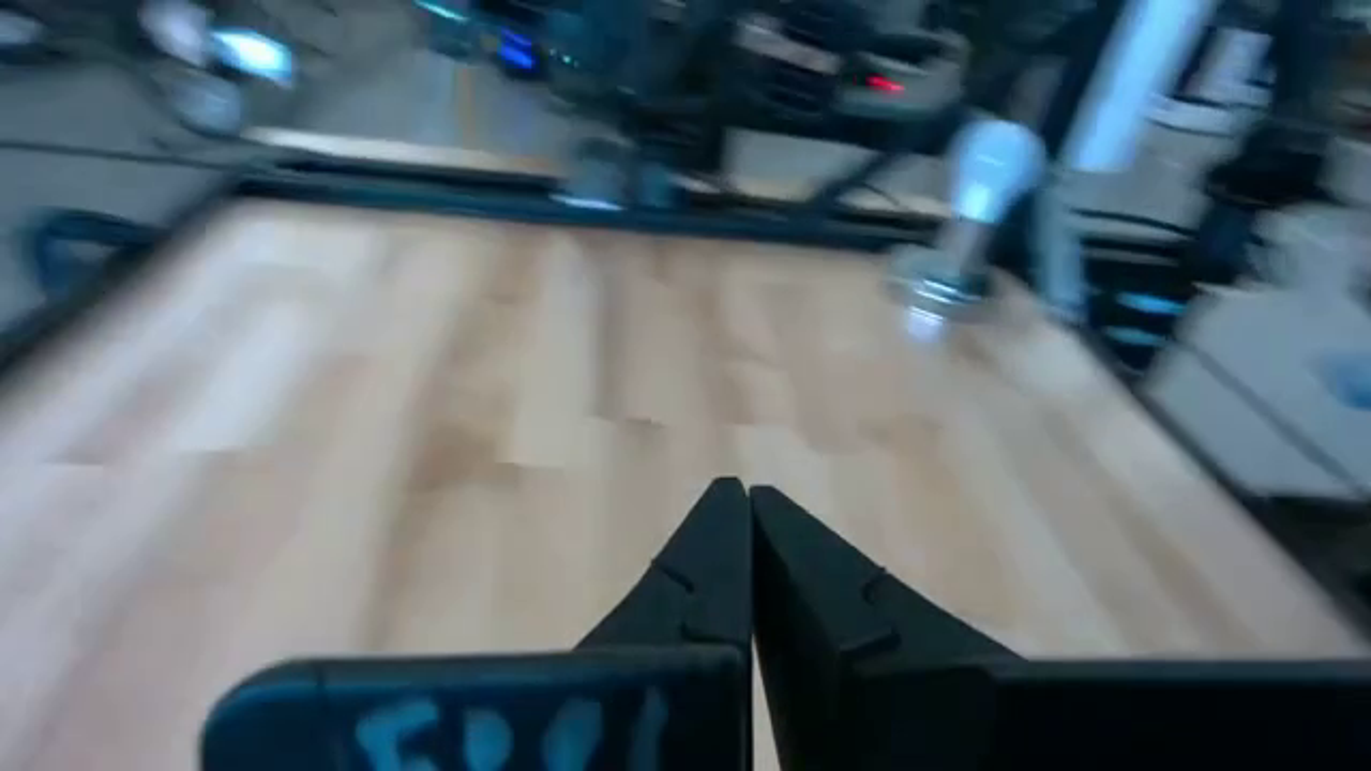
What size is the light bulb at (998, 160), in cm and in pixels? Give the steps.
Real span ≈ 7.7 cm
Edges: (998, 121), (998, 221)
Span in pixels = 221 − 121 = 100 px
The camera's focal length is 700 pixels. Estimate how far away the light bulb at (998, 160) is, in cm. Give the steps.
Depth = focal length × real span ÷ span in pixels = 700 × 7.7 ÷ 100 = 53.9 cm
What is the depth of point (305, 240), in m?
0.55
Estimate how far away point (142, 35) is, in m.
2.72
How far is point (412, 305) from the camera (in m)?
0.49
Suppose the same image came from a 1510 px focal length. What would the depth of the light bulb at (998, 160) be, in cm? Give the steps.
Depth = focal length × real span ÷ span in pixels = 1510 × 7.7 ÷ 100 = 116.3 cm
